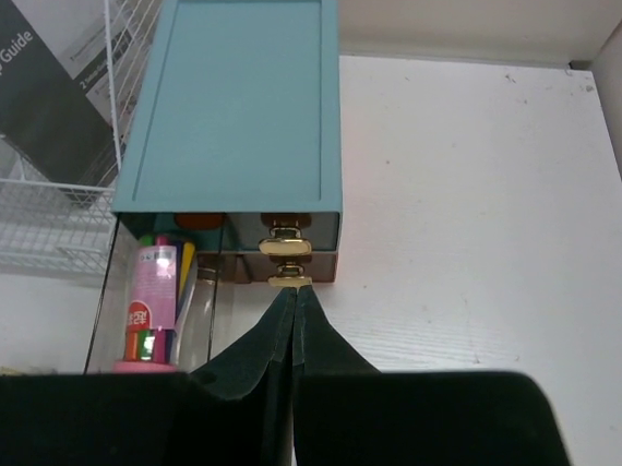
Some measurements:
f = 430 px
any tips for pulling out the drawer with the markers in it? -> Pull it slowly and keep it level so the contents don't spill or the drawer doesn't drop out.
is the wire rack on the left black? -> No, the wire rack on the left is white.
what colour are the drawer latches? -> Gold / brass
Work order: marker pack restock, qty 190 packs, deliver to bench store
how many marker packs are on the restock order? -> The order is for 190 packs.
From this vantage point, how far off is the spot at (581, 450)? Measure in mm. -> approximately 357 millimeters
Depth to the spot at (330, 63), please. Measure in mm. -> approximately 360 millimeters
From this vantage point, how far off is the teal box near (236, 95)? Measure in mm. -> approximately 350 millimeters
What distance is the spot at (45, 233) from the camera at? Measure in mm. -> approximately 461 millimeters
